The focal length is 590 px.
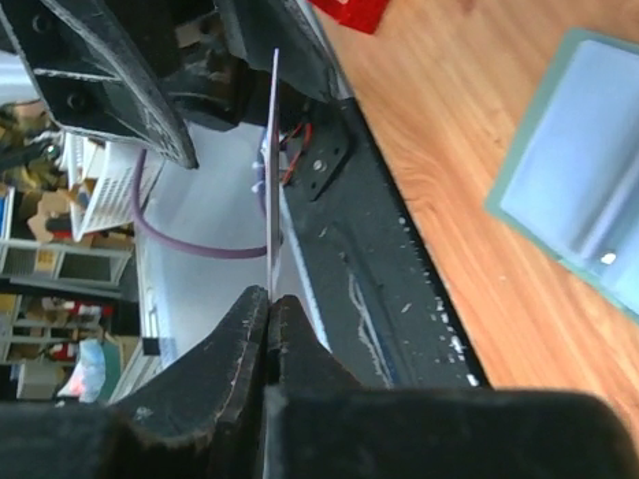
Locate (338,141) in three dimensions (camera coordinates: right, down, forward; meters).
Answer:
(0.015, -0.080, 0.479)

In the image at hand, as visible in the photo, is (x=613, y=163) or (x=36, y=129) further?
(x=36, y=129)

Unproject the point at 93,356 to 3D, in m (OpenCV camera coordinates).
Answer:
(-1.134, 0.587, 2.904)

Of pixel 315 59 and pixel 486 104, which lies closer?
pixel 315 59

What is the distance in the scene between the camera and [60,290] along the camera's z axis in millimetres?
4267

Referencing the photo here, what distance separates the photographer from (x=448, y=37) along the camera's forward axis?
389 millimetres

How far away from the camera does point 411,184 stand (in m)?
0.41

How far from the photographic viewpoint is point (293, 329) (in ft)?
0.36

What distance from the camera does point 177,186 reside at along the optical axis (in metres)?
0.87

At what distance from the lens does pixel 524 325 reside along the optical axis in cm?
31.0

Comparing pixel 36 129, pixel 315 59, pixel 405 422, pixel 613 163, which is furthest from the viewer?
pixel 36 129

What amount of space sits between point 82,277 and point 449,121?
459.0cm

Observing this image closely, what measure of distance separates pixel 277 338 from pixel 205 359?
0.051 feet

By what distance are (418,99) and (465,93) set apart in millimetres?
47

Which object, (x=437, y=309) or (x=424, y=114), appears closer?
(x=437, y=309)

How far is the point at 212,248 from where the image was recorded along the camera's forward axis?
2.325ft

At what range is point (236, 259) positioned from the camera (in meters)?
0.64

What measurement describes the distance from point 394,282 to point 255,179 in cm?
26.8

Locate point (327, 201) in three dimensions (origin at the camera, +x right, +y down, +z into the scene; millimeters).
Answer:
(6, -31, 489)

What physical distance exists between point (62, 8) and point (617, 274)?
24.4 centimetres

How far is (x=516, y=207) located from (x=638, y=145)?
67 mm

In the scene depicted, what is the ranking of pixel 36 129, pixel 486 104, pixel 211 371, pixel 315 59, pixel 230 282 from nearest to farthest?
pixel 211 371, pixel 315 59, pixel 486 104, pixel 230 282, pixel 36 129

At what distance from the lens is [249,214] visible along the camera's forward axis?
629 millimetres
